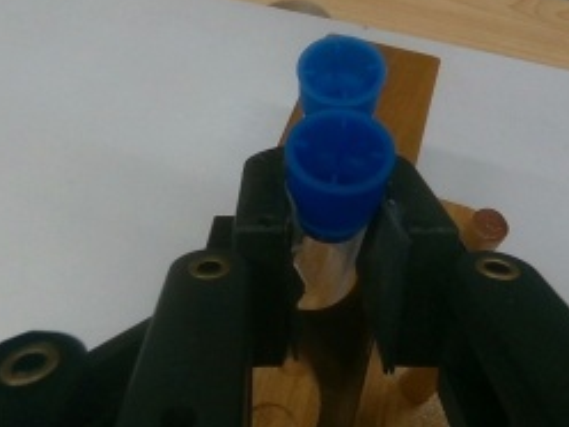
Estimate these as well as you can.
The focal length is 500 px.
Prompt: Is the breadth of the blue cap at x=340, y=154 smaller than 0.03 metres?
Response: yes

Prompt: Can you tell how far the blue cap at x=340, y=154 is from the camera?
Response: 0.084 metres

